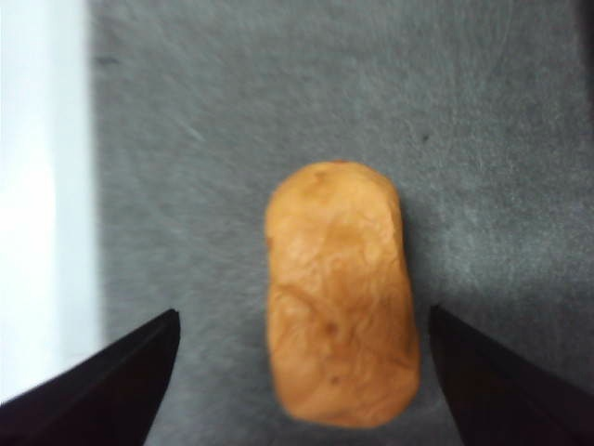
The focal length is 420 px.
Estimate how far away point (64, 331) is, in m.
0.169
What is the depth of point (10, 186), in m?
0.174
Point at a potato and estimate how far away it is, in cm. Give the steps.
Position in the image: (339, 293)
Edge pixels: (329, 162), (349, 426)
Span in the image = √((349 − 329)² + (426 − 162)²) = 265 px
True span ≈ 8.4 cm
Distance from the camera = focal length × true span ÷ span in the image = 420 × 8.4 ÷ 265 = 13.3 cm
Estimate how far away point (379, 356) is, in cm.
12.4
